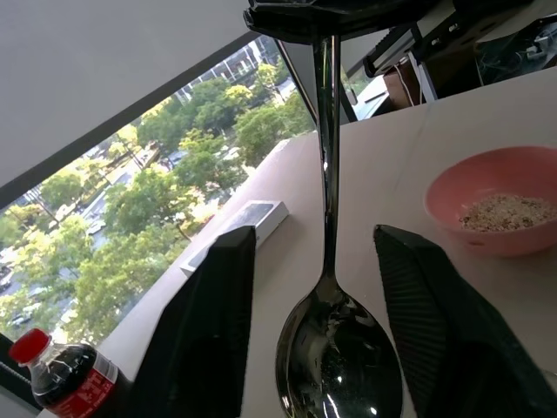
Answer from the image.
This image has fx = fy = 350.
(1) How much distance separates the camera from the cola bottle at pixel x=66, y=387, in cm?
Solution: Its depth is about 31.4 centimetres.
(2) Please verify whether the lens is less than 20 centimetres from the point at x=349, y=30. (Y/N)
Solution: Y
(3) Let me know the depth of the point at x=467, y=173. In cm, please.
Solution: About 36.3 centimetres.
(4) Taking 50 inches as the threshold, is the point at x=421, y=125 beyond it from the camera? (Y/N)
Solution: N
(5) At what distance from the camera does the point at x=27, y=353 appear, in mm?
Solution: It's about 316 millimetres away.
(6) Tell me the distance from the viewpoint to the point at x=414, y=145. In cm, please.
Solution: That's 50.5 centimetres.
